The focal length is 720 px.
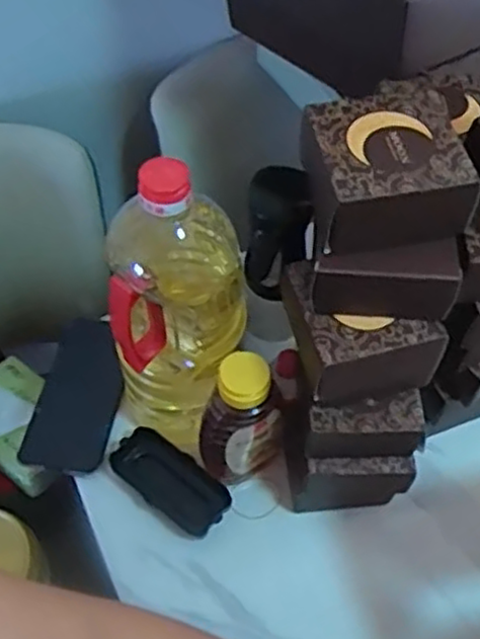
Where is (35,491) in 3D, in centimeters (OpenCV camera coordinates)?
(-21.7, 18.3, 76.9)

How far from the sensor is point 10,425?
0.76 metres

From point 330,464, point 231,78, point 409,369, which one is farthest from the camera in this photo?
point 231,78

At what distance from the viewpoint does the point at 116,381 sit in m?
0.67

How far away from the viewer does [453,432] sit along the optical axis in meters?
0.67

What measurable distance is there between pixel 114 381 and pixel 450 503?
31.9cm

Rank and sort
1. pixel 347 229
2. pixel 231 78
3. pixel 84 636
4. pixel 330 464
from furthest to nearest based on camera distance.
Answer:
1. pixel 231 78
2. pixel 330 464
3. pixel 347 229
4. pixel 84 636

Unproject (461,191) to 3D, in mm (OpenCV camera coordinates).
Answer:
(130, -75, 422)

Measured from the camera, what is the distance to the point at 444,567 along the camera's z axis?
0.59 metres

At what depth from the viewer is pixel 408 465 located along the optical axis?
56.2 centimetres

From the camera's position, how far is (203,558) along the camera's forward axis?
608mm

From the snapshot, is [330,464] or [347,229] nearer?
[347,229]

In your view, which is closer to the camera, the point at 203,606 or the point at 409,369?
the point at 409,369

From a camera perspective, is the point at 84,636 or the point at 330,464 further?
the point at 330,464

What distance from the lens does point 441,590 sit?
58.2 cm

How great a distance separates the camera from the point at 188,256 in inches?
22.37

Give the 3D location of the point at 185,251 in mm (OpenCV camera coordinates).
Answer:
(-42, -53, 566)

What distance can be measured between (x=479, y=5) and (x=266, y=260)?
25.1cm

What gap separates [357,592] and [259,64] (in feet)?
1.94

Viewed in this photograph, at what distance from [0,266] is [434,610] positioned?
641 mm

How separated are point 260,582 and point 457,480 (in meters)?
0.20

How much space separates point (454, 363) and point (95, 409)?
1.059ft

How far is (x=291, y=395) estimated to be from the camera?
63.8 centimetres
